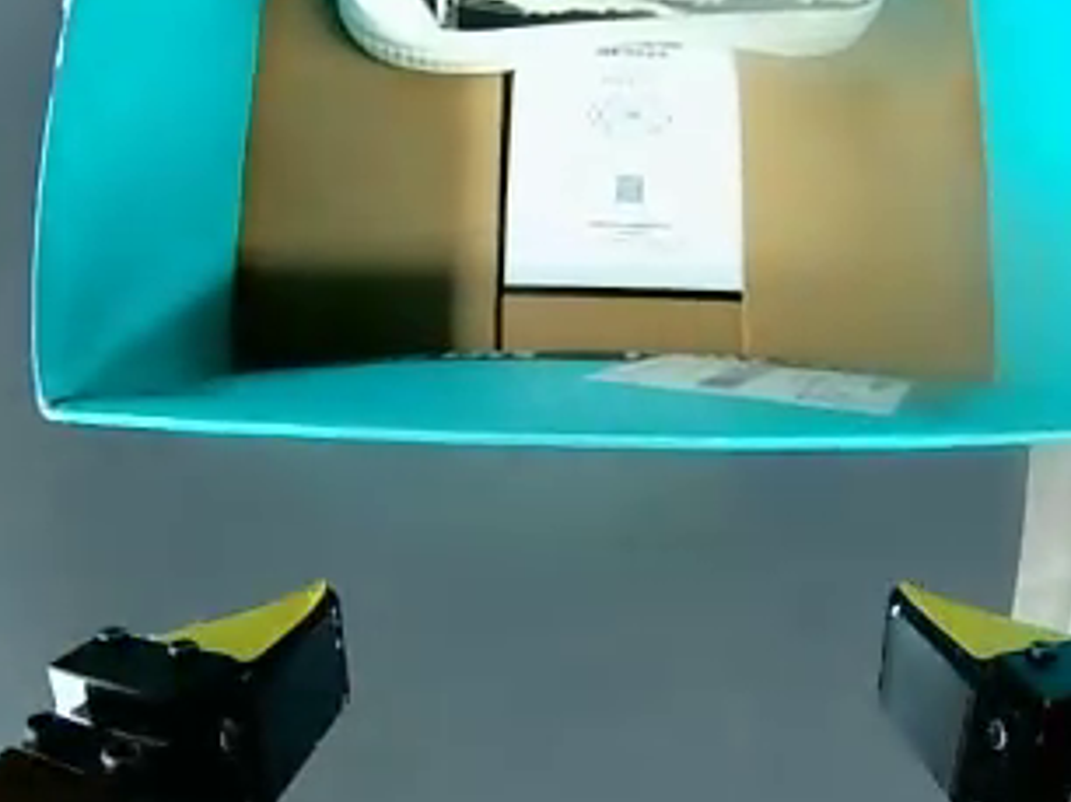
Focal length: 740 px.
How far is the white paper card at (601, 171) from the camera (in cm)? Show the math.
True span ≈ 10.9 cm
Edge pixels: (509, 171), (736, 171)
Span in pixels = 736 − 509 = 227 px
Distance from the camera = focal length × true span ÷ span in pixels = 740 × 10.9 ÷ 227 = 35.5 cm
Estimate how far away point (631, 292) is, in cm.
34.9
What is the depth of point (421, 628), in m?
0.35
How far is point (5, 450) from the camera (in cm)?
34.6
